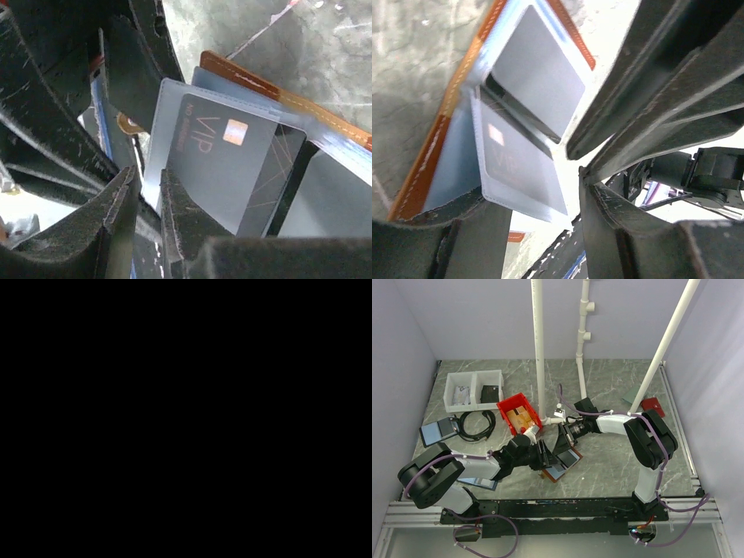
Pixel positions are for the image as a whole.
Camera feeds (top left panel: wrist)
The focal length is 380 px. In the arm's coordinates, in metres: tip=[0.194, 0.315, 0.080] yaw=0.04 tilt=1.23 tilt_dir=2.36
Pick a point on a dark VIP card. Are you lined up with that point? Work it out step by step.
Dark VIP card: pixel (229, 169)
Going straight down, the gripper lands at: (275, 160)
Error right in the image ≈ -0.002 m
Error up in the image ≈ -0.003 m
Image right, in the arm's axes = (cos(yaw), sin(yaw)) = (cos(0.04), sin(0.04)) = (0.999, 0.040)
Image up, in the arm's axes = (-sin(yaw), cos(yaw)) = (-0.040, 0.999)
Move = error right × image right + error up × image up = -0.002 × (0.999, 0.040) + (-0.003) × (-0.040, 0.999) = (-0.002, -0.003) m
New position = tip + move = (0.194, 0.315) + (-0.002, -0.003) = (0.192, 0.312) m
Length of the move = √((-0.002)² + (-0.003)²) = 0.004 m
Lined up (within 0.02 m)? 0.004 < 0.02, so yes
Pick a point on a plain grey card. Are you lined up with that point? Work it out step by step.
Plain grey card: pixel (350, 213)
Going straight down, the gripper lands at: (275, 160)
Error right in the image ≈ 0.048 m
Error up in the image ≈ -0.010 m
Image right, in the arm's axes = (cos(yaw), sin(yaw)) = (cos(0.04), sin(0.04)) = (0.999, 0.040)
Image up, in the arm's axes = (-sin(yaw), cos(yaw)) = (-0.040, 0.999)
Move = error right × image right + error up × image up = 0.048 × (0.999, 0.040) + (-0.010) × (-0.040, 0.999) = (0.048, -0.008) m
New position = tip + move = (0.194, 0.315) + (0.048, -0.008) = (0.242, 0.307) m
Length of the move = √(0.048² + (-0.008)²) = 0.049 m
Lined up (within 0.02 m)? 0.049 ≥ 0.02, so no
